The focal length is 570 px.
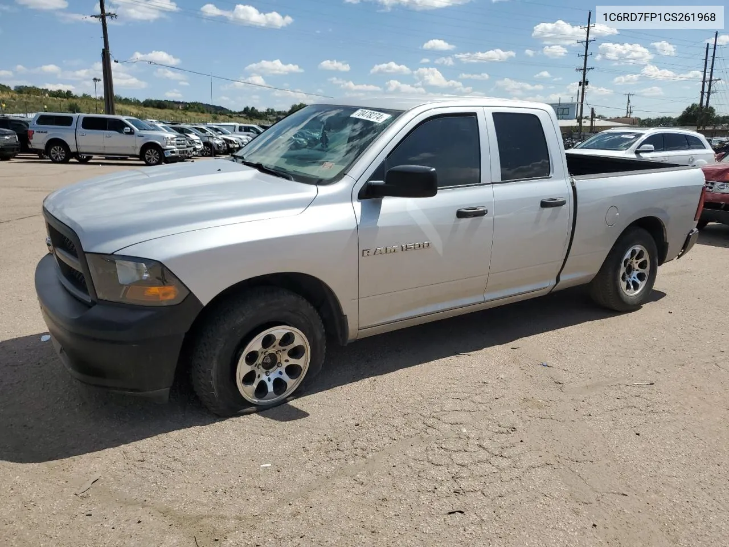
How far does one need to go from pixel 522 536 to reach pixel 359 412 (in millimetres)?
1292

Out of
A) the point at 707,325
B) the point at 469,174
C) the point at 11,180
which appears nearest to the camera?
the point at 469,174

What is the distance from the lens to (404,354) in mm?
4449

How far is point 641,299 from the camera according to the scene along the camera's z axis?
565cm

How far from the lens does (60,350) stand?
3.20 metres

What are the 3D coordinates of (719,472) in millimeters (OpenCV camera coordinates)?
(1915, 1072, 3082)

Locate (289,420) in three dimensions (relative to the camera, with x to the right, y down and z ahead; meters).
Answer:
(-0.45, 0.88, 3.42)

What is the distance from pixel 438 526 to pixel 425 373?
1607 millimetres

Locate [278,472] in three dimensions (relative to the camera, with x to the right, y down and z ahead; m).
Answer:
(-0.44, 1.02, 2.94)

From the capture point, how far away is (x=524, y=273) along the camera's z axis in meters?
4.53

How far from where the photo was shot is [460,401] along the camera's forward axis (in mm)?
3725

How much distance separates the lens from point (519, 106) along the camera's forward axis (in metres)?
4.53

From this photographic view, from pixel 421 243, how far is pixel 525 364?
4.47ft

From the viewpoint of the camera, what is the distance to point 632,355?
4582 mm

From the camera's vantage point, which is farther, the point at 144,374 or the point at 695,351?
the point at 695,351

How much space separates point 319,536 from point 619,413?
7.16ft

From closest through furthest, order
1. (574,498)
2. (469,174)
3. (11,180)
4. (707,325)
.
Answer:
1. (574,498)
2. (469,174)
3. (707,325)
4. (11,180)

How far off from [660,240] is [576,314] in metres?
1.15

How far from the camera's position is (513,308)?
5.68 metres

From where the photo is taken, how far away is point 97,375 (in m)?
3.03

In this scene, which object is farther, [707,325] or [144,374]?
[707,325]

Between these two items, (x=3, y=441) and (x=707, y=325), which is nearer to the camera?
(x=3, y=441)

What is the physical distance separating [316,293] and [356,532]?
5.03 feet
